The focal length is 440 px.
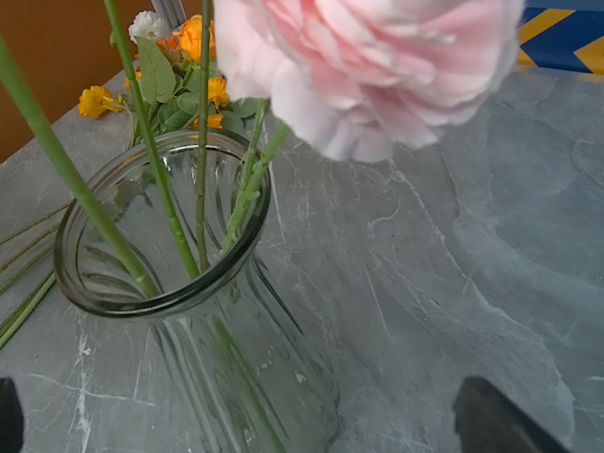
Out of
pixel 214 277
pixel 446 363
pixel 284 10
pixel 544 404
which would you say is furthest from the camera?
pixel 446 363

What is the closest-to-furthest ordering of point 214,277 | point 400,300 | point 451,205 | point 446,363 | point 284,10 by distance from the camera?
point 284,10 → point 214,277 → point 446,363 → point 400,300 → point 451,205

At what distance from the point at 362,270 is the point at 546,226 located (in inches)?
6.26

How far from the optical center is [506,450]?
9.2 centimetres

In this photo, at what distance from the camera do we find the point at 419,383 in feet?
1.153

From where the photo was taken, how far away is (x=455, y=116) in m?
0.088

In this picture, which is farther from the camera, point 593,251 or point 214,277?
point 593,251

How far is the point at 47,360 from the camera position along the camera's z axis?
408mm

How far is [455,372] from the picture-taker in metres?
0.353

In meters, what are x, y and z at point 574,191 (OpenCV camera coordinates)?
(0.239, -0.034, 0.432)

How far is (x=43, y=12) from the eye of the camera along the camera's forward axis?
0.657m

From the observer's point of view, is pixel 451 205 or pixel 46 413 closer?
pixel 46 413

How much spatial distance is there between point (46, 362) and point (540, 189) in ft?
1.578

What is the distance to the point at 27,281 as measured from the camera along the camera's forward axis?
0.474 m

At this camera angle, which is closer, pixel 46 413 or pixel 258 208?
pixel 258 208

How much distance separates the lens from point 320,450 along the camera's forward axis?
324 mm

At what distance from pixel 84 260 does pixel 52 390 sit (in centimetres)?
26.5

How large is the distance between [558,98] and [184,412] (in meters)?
0.479

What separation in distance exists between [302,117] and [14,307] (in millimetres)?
491

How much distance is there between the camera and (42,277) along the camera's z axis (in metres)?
0.474

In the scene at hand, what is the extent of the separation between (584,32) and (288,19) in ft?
1.888

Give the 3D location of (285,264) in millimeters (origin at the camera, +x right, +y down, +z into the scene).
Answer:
(-19, 31, 431)

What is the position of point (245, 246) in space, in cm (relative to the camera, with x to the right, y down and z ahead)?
(-2.2, 0.6, 16.7)
